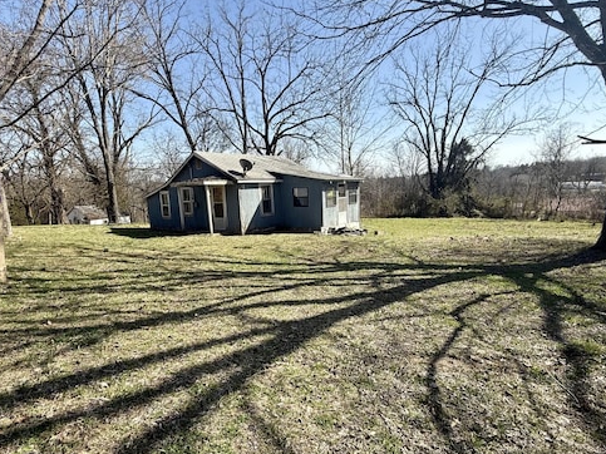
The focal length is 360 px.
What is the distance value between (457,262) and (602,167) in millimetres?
29590

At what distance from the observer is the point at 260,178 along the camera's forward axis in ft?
49.9

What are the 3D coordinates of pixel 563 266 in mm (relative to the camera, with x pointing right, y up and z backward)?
(4619, -728, -6646)

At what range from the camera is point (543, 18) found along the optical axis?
6628 millimetres

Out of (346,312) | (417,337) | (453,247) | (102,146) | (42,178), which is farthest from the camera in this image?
(42,178)

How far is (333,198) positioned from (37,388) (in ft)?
44.4

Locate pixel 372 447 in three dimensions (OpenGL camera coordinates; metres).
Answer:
(0.43, -1.38, -2.20)

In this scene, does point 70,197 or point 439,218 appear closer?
point 439,218

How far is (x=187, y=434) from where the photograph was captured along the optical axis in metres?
2.25

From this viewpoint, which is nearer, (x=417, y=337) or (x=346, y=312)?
(x=417, y=337)

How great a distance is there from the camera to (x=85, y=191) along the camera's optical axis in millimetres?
27876

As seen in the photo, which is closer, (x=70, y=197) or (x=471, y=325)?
(x=471, y=325)

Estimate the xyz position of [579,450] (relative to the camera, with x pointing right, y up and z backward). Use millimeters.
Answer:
(1666, -1363, -2203)

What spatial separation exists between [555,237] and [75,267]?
1246 centimetres

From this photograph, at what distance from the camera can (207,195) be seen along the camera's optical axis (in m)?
13.8

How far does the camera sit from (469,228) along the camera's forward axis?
16589mm

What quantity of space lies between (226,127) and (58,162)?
468 inches

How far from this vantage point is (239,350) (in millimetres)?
3476

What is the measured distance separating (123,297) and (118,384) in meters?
2.60

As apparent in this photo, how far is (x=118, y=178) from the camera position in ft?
83.0

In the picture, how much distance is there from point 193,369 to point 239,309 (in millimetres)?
1631

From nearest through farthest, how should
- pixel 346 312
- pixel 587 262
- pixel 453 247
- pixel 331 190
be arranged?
pixel 346 312 < pixel 587 262 < pixel 453 247 < pixel 331 190

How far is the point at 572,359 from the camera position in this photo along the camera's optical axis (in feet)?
10.9
